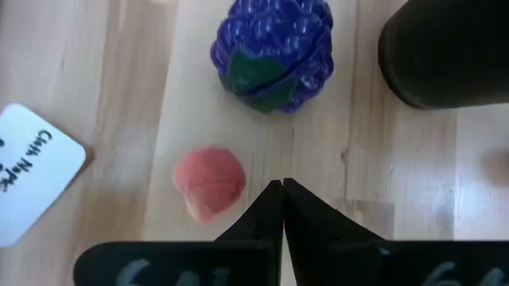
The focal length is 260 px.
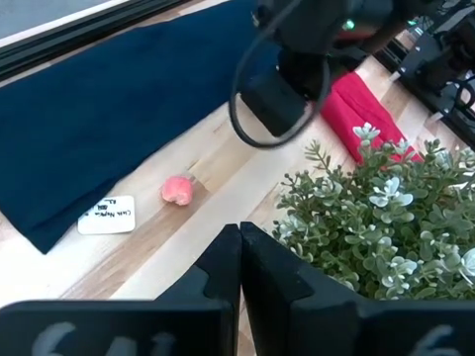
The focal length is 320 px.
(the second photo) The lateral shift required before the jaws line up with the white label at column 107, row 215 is 0.103 metres left.
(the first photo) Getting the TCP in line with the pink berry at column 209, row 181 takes 0.030 metres left and 0.006 metres up.
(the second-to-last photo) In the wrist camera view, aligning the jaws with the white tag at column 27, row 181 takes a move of 0.099 metres left and 0.009 metres up.
